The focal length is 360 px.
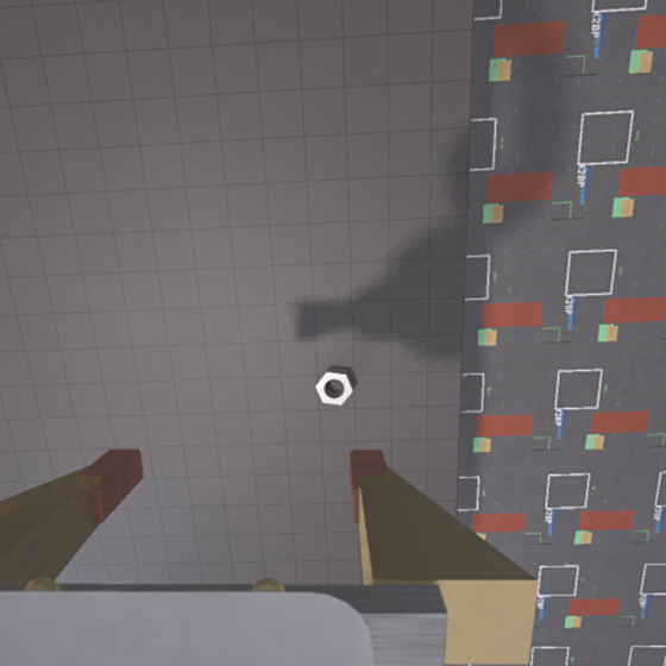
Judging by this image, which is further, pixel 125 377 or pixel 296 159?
pixel 125 377

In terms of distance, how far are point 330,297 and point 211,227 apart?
0.261 ft

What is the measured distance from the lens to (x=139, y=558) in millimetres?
257

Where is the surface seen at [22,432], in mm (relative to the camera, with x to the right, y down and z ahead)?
(-205, 66, 238)

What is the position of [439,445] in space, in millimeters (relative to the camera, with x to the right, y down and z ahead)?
(69, 73, 234)

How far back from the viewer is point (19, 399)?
23.3 centimetres

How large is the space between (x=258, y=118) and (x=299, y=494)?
23.1cm

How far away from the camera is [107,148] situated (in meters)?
0.200

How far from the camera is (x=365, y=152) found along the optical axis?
19.7 cm

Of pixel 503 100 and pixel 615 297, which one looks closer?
pixel 503 100

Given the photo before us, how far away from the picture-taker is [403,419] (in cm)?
23.0

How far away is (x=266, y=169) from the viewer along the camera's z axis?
0.657ft

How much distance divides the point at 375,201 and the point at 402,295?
56 mm

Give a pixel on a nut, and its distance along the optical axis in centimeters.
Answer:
[338,395], 22.1 centimeters

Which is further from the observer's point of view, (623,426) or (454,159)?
(623,426)

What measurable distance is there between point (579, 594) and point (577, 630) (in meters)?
0.134

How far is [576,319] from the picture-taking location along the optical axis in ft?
2.892

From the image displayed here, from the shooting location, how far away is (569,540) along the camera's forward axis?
3.328 feet
